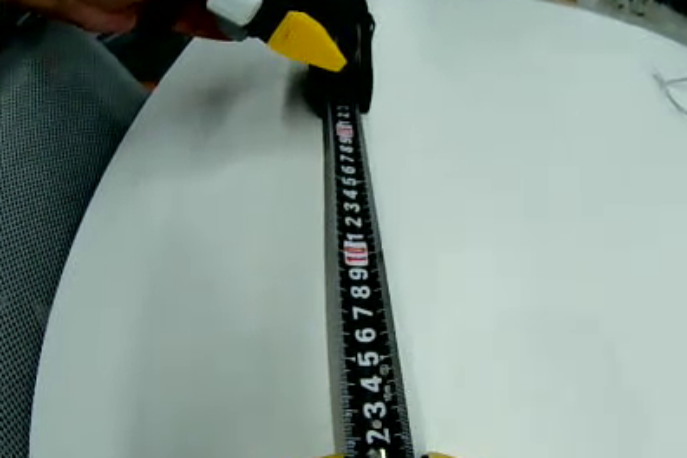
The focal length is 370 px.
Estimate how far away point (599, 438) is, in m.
0.131
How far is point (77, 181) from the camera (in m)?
0.228
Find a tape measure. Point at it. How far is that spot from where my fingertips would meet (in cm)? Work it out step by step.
Where the fingertips would meet: at (398, 440), depth ≈ 12.5 cm
Tape measure: at (379, 451), depth ≈ 11.1 cm
Ahead = object depth - fingertip depth = 11.1 - 12.5 = -1.4 cm
Right of the fingertips ≈ -0.7 cm
Down from the fingertips ≈ -0.3 cm
Distance = √(ahead² + right² + down²) = √((-1.4)² + (-0.7)² + (-0.3)²) = 1.6 cm
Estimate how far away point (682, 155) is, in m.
0.239
